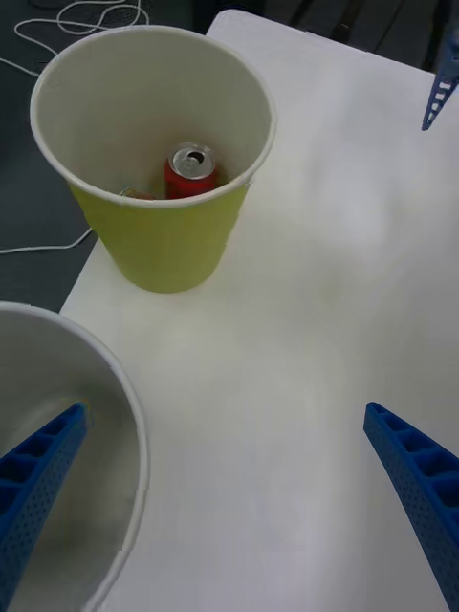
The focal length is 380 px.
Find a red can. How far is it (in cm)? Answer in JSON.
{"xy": [188, 168], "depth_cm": 41.5}
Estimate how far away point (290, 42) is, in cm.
74.6
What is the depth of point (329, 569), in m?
0.42
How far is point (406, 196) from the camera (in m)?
0.63
